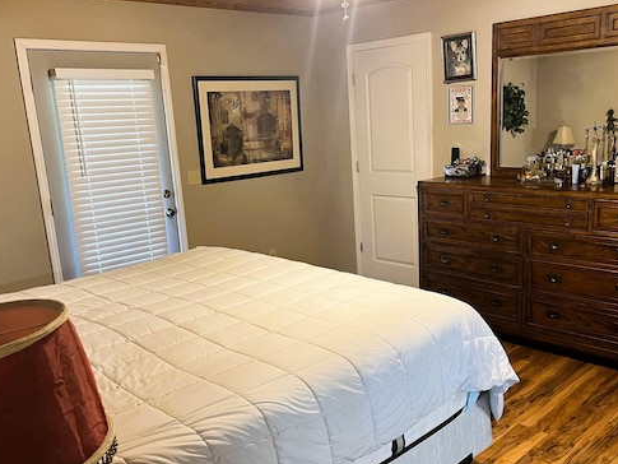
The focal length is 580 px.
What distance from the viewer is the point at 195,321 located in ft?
7.57

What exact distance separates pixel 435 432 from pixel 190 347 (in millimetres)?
972

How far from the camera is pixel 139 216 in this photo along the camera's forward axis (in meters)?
4.26

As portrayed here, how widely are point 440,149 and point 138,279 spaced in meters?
2.63

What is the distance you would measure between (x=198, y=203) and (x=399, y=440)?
303 centimetres

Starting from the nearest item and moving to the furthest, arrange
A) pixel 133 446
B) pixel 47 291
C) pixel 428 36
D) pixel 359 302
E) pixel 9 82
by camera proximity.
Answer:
pixel 133 446, pixel 359 302, pixel 47 291, pixel 9 82, pixel 428 36

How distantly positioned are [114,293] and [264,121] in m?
2.58

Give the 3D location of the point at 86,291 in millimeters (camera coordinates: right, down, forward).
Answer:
(-1093, 292, 2867)

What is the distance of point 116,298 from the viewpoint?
2.70 meters

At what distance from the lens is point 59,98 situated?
3818 millimetres

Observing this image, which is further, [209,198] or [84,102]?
[209,198]

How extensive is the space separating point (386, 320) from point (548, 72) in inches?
100

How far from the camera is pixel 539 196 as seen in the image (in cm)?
347

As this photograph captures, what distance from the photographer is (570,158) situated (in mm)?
3735

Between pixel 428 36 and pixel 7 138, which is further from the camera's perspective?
pixel 428 36

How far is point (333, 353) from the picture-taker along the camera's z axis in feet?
6.22

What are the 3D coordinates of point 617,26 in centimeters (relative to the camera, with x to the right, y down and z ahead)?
(186, -124, 344)

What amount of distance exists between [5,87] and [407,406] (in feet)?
10.4

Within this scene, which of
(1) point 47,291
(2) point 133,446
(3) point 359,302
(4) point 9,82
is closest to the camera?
(2) point 133,446

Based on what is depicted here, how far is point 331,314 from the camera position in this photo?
227 centimetres

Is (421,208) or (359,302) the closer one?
(359,302)

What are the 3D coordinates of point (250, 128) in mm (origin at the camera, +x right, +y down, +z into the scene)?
(-492, -875, 4904)

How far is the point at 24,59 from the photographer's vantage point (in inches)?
146
